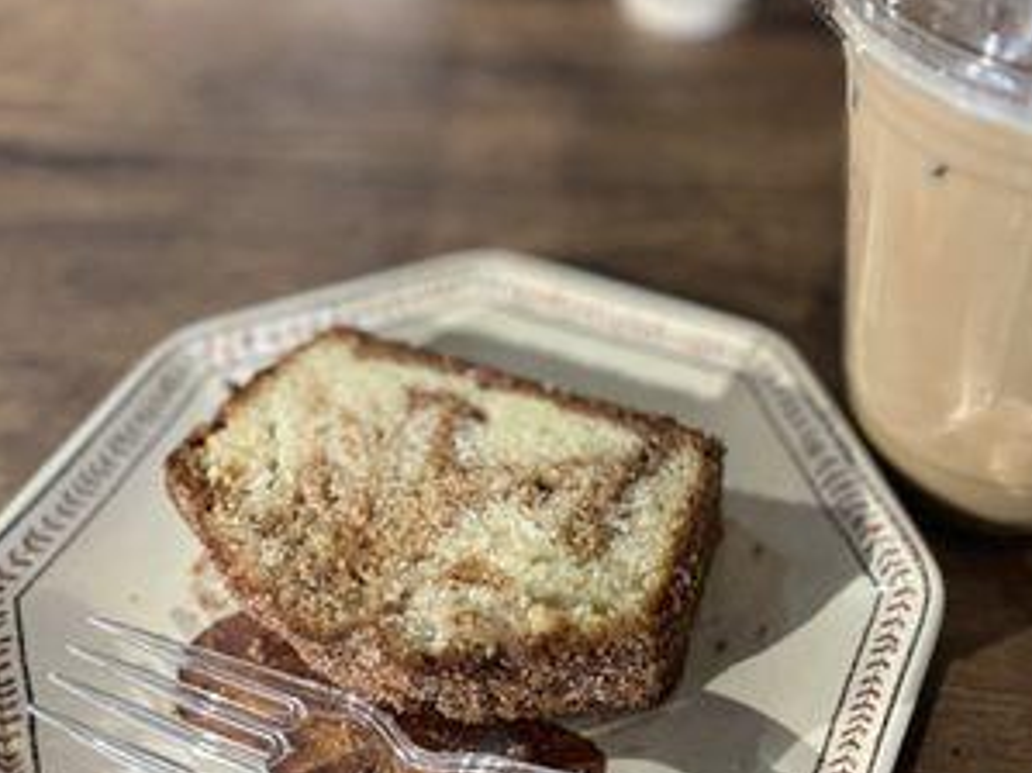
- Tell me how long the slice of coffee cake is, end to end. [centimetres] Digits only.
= 9.0
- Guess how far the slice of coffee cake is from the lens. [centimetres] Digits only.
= 36.2
